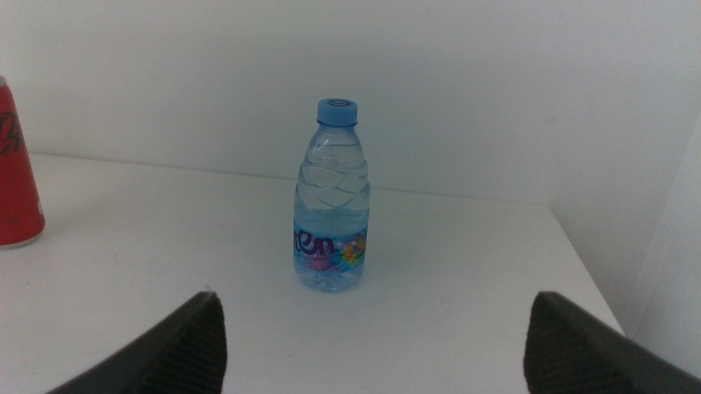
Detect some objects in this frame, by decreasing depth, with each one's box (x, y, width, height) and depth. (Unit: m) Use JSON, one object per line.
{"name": "red soda can", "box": [0, 76, 45, 174], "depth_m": 0.464}
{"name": "clear plastic water bottle", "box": [294, 99, 76, 193], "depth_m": 0.400}

